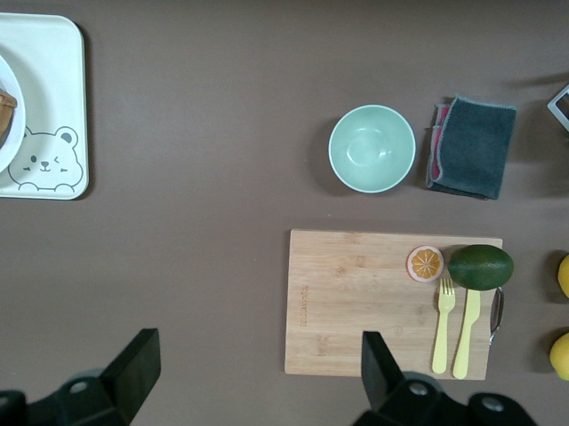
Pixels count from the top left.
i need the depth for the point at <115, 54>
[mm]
Around 514 millimeters.
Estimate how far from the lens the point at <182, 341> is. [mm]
Around 567 millimeters.
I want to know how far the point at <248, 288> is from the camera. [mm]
Around 556 millimeters.
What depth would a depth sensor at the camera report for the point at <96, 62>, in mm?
Around 515 millimeters.
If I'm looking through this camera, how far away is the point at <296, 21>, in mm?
Around 506 millimeters.
